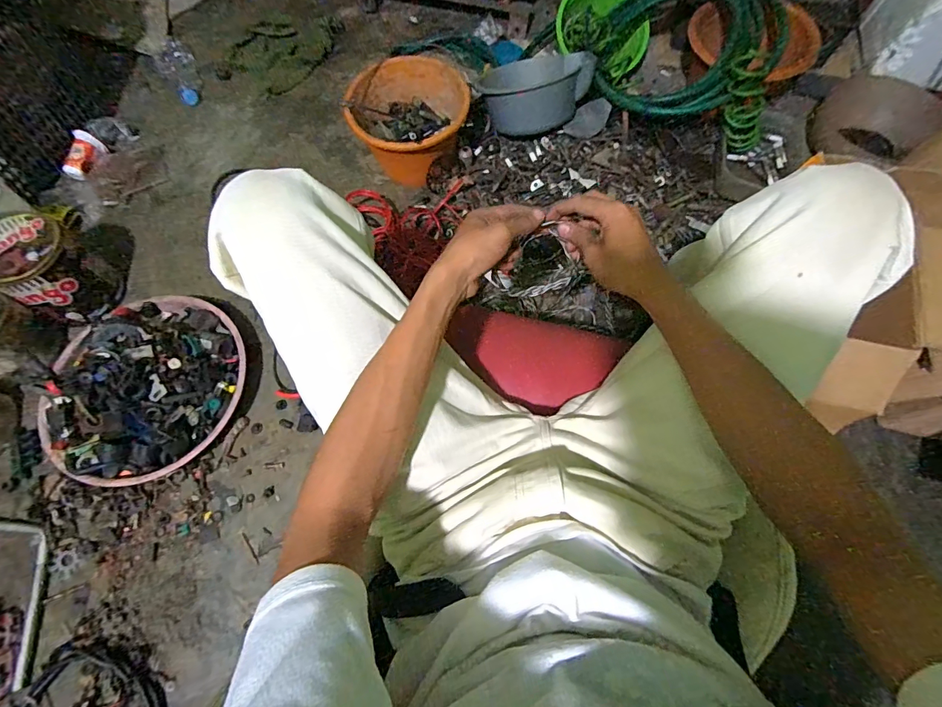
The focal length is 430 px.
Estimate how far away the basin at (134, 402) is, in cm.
74.6
